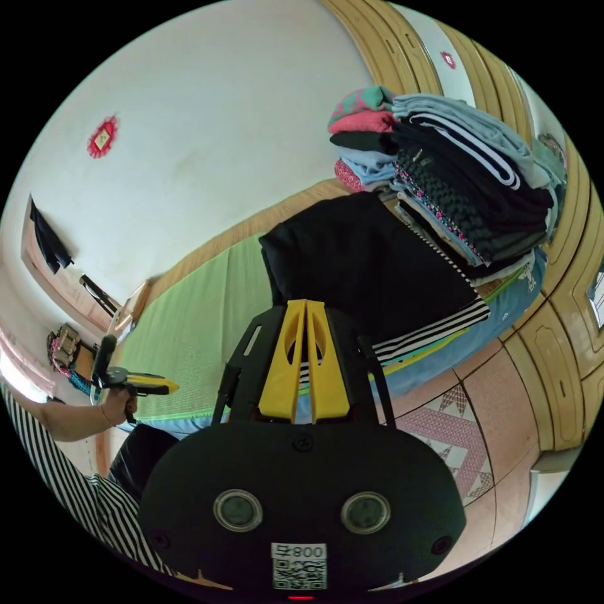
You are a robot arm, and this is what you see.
The surface at column 334, row 247 has a depth from the camera of 404 mm.
In camera coordinates, the surface at column 314, row 238 has a depth of 428 mm.
The nearer to the camera, of the surface at column 375, row 297 and the surface at column 368, row 151, is the surface at column 375, row 297.
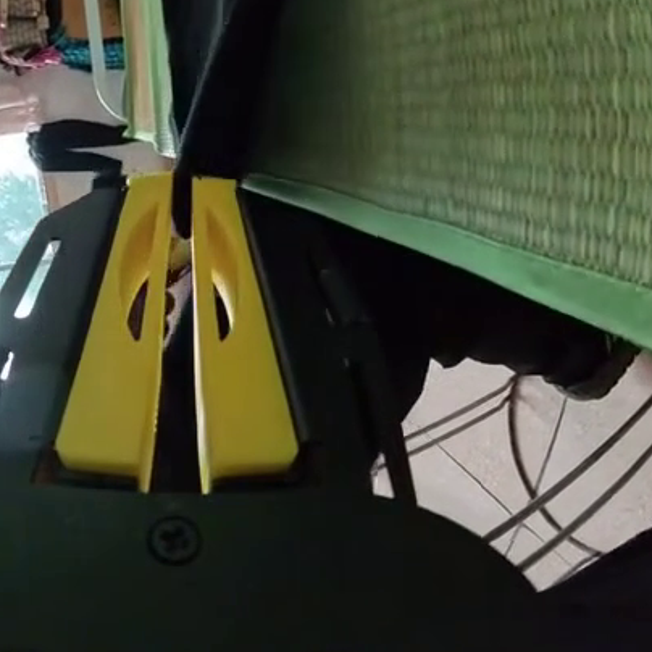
The surface at column 102, row 149 has a depth from the camera of 3537 mm.
In camera coordinates, the surface at column 413, row 62 has a depth of 222 mm.
The nearer to the camera, of the surface at column 13, row 4 and the surface at column 76, row 152, is the surface at column 13, row 4.
